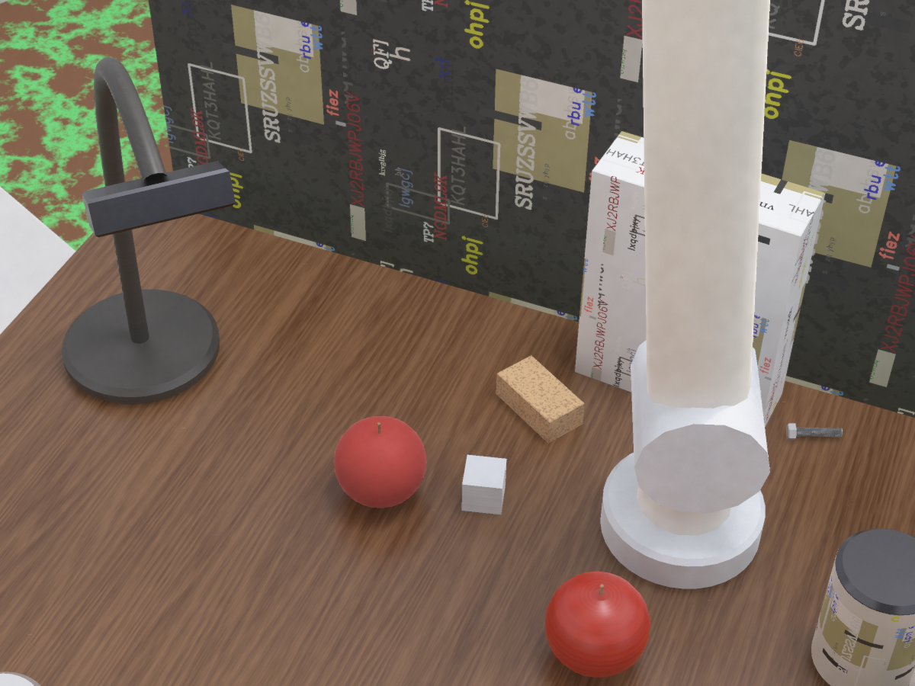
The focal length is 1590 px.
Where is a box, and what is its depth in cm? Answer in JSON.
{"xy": [540, 399], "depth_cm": 130.9}
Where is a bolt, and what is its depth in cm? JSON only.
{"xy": [811, 431], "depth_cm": 130.9}
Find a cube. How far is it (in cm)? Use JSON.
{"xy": [483, 484], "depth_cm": 123.4}
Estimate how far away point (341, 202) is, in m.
1.571
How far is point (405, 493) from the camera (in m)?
1.228
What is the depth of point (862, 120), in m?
1.280
